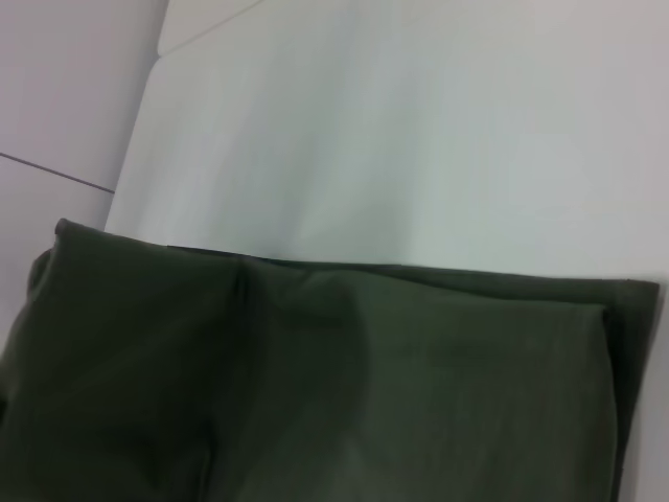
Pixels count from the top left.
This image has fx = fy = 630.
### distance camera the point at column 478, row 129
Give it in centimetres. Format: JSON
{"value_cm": 37.2}

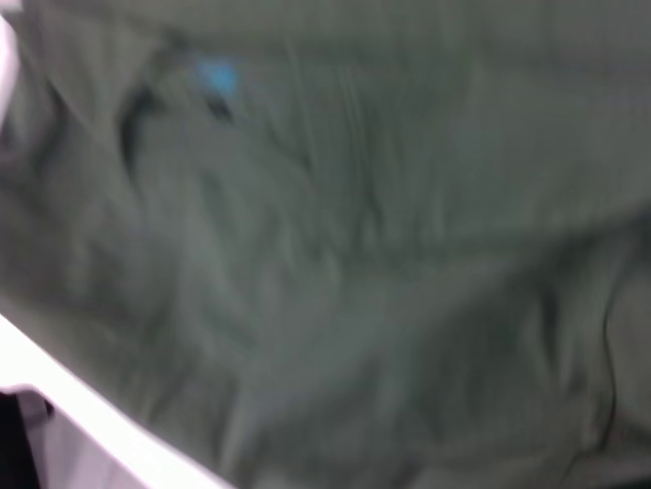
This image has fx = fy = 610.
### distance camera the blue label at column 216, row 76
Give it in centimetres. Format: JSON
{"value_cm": 35.5}

